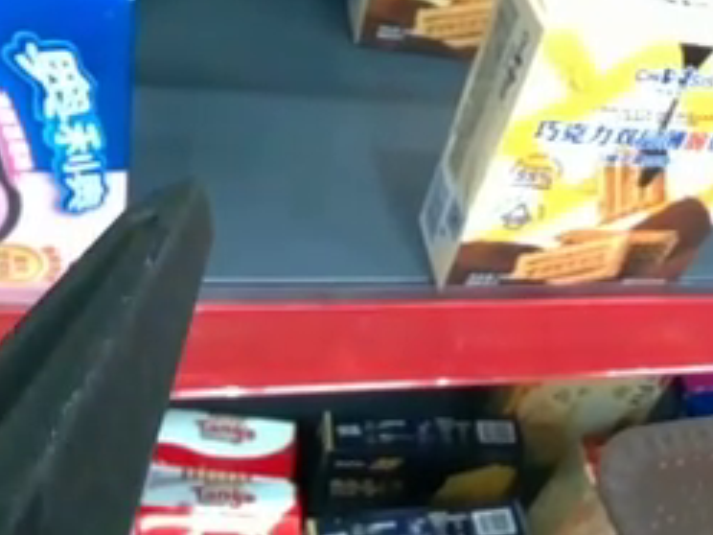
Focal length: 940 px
From the viewpoint of this photo, pixel x=110, y=407 is 9.7 cm away.
The distance of pixel x=562, y=208 from pixel x=110, y=407 is about 28.4 cm.
The distance from the camera to pixel x=449, y=421 is 74.0 cm.
